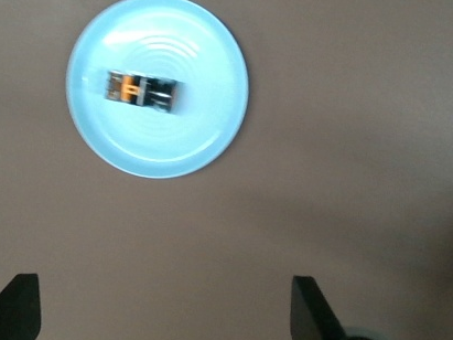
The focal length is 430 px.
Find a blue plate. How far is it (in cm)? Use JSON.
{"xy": [152, 35], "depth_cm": 43.9}
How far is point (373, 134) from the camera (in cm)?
43.1
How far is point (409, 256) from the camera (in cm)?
44.3
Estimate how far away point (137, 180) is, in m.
0.469
